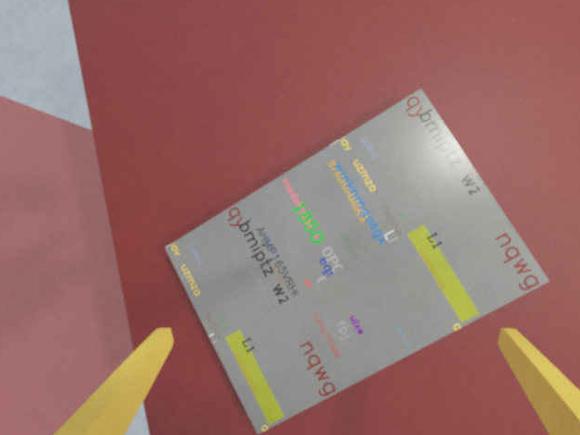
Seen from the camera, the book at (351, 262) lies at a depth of 231 millimetres.
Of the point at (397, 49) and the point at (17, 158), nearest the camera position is the point at (397, 49).
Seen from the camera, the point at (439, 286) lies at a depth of 215 millimetres.
